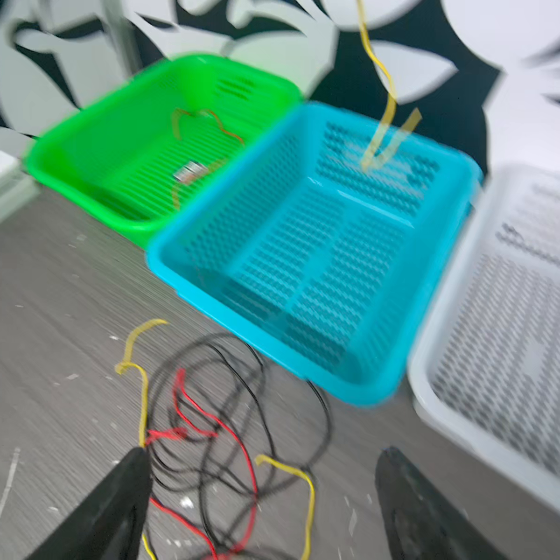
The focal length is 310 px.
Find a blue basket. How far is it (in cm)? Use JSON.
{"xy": [308, 249], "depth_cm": 44.7}
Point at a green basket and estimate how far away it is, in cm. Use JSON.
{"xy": [109, 158], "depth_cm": 50.6}
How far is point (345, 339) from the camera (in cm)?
37.0
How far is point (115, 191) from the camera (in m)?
0.506
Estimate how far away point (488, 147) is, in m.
0.447
